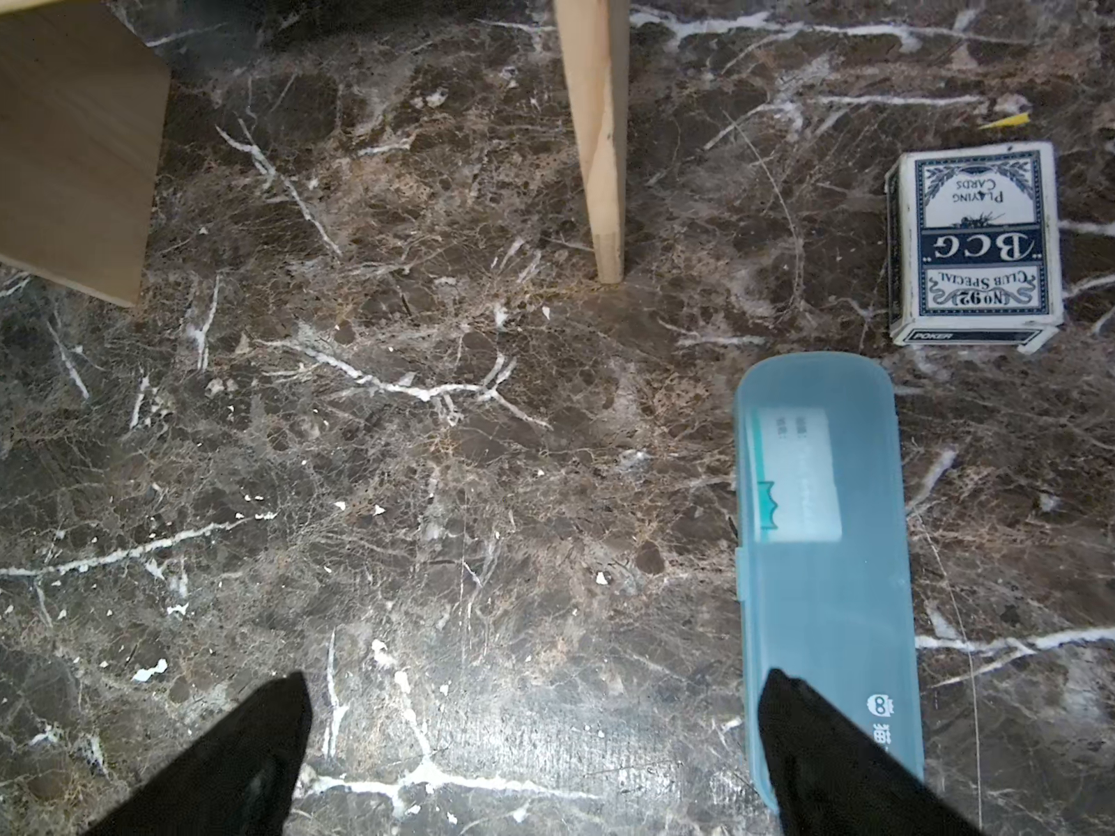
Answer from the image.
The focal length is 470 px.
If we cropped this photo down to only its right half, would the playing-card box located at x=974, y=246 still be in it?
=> Yes.
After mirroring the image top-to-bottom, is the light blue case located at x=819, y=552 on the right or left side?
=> Right.
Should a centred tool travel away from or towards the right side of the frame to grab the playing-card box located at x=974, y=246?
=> Towards.
